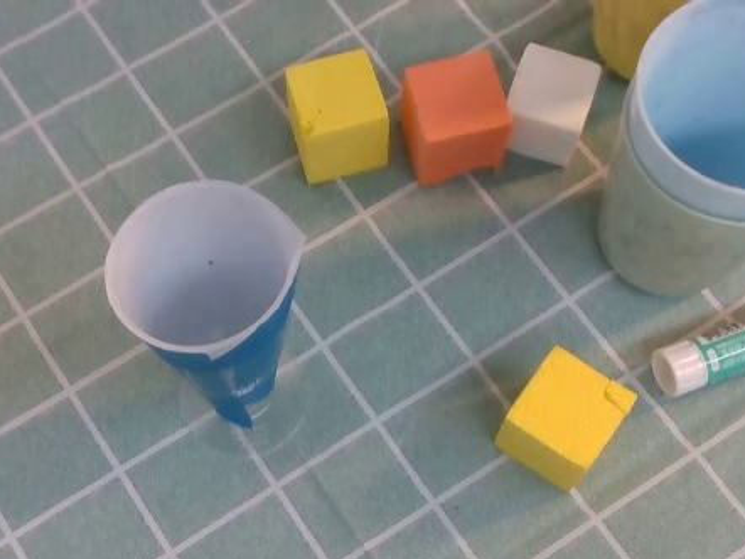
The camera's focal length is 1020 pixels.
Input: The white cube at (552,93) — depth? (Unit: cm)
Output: Seen from the camera, the white cube at (552,93) lies at a depth of 42.0 centimeters.
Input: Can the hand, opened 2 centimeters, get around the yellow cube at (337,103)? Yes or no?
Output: No
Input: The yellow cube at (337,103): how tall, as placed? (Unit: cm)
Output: In this pose, the height of the yellow cube at (337,103) is 3.7 centimeters.
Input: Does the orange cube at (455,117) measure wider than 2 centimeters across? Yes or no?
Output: Yes
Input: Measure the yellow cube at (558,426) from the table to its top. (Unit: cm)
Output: The yellow cube at (558,426) stands 3.6 centimeters high.
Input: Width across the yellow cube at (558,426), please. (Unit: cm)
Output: The width across the yellow cube at (558,426) works out to 3.5 centimeters.
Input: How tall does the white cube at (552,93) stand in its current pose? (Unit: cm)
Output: In this pose, the height of the white cube at (552,93) is 2.9 centimeters.
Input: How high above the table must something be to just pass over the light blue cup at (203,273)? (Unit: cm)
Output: The top of the light blue cup at (203,273) is 12.4 centimeters above the table.
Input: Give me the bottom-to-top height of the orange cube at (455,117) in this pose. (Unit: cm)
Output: The orange cube at (455,117) rises 3.7 centimeters from the table.
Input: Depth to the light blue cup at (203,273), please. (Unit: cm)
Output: The camera is separated from the light blue cup at (203,273) by 33.8 centimeters.
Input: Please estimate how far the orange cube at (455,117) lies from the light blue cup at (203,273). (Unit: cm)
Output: The vector from the orange cube at (455,117) to the light blue cup at (203,273) has a length of 13.5 centimeters.
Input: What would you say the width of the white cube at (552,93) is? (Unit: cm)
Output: The real-world width of the white cube at (552,93) is close to 3.2 centimeters.
